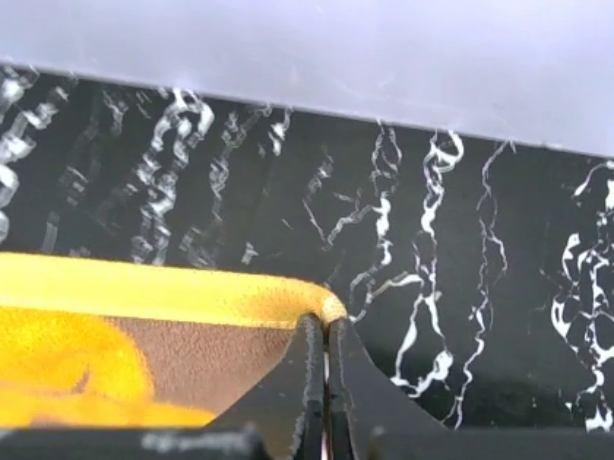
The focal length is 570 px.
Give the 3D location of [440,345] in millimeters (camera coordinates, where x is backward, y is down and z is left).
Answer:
(-385, 79, -92)

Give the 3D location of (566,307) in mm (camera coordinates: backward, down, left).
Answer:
(-387, 54, -180)

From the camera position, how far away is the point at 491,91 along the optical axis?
40.4 cm

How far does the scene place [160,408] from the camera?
7.54 inches

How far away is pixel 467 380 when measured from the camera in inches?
14.69

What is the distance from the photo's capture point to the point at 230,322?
0.531 ft

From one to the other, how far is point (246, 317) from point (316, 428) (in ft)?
0.264

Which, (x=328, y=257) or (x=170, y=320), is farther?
(x=328, y=257)

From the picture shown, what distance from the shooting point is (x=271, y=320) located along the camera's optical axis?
0.158 m

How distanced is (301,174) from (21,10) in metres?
0.250

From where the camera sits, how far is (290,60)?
1.408 ft

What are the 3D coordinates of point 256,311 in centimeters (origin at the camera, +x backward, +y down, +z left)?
(-15.9, 2.3, 1.4)

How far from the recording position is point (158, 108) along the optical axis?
489mm

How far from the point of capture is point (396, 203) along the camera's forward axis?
0.432 meters

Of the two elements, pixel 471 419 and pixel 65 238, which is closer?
pixel 471 419

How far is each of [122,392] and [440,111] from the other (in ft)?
1.078

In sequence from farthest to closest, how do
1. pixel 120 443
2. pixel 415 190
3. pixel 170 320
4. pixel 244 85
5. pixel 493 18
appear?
1. pixel 244 85
2. pixel 415 190
3. pixel 493 18
4. pixel 170 320
5. pixel 120 443

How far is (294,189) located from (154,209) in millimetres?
110

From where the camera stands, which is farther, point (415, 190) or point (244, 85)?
point (244, 85)

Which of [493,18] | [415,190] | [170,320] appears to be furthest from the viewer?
[415,190]

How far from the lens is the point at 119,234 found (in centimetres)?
44.3

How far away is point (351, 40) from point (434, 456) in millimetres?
389
